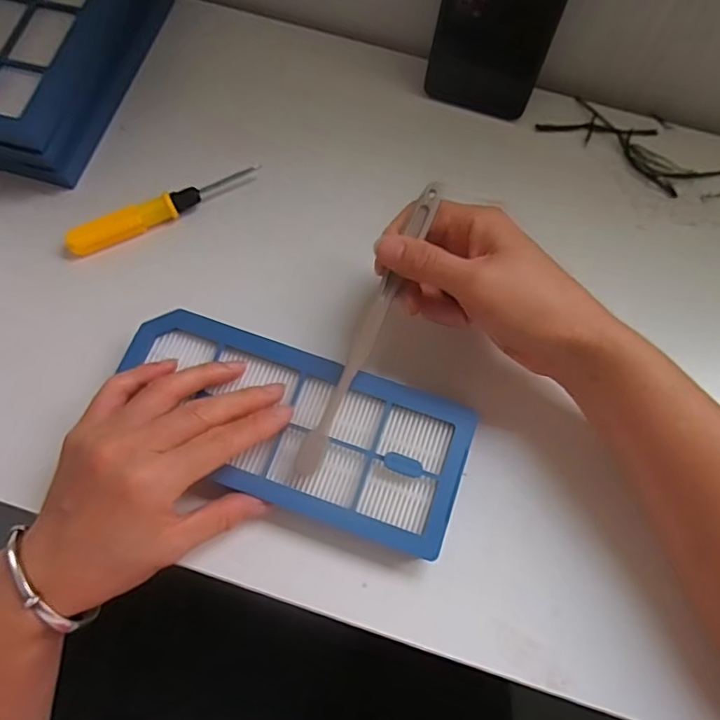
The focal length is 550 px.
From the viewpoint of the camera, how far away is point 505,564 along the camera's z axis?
309 mm

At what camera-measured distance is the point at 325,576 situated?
30.6 cm

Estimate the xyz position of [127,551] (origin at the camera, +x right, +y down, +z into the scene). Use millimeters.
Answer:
(-112, 92, 263)

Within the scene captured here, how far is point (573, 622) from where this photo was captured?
29.9 centimetres

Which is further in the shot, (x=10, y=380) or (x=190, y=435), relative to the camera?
(x=10, y=380)

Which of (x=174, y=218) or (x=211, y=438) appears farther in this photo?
(x=174, y=218)

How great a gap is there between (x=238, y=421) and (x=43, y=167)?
0.219 m

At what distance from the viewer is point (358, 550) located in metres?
0.305

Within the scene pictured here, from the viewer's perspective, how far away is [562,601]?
30.3 centimetres

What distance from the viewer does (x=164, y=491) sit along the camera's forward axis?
0.875ft

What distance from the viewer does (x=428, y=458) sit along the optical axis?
1.022 ft

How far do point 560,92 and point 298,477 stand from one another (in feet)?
1.134

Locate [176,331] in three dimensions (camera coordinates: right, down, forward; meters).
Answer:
(-0.112, -0.017, 0.335)

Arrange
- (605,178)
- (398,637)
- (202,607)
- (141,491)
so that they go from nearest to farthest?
(141,491) → (398,637) → (605,178) → (202,607)

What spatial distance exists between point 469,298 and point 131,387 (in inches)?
7.46

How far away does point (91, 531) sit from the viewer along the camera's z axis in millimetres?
262

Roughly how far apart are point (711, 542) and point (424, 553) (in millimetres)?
140

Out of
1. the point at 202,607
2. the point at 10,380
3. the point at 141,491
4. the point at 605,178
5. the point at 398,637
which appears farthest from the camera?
the point at 202,607

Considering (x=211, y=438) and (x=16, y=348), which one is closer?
(x=211, y=438)

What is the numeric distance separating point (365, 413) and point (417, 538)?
7.5cm

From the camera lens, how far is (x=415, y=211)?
302 millimetres

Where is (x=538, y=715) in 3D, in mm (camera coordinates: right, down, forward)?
(177, 353, 543)

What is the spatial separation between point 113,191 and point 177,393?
0.177m
